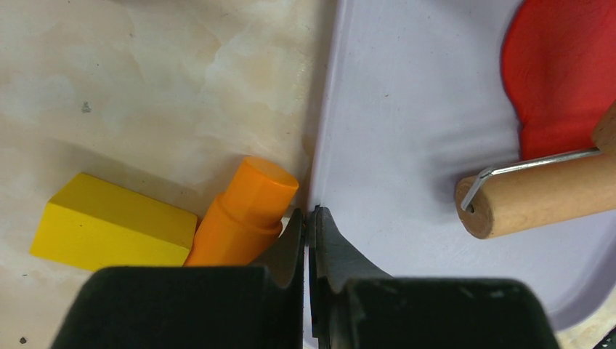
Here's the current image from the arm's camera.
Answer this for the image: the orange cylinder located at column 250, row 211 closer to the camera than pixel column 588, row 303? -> Yes.
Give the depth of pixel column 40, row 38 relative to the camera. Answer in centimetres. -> 10.6 centimetres.
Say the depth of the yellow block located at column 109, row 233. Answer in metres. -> 0.113 metres.
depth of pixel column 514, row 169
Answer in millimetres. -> 146 millimetres.
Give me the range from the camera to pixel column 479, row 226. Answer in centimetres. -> 14.8 centimetres.
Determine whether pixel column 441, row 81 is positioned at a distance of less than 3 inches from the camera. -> No.
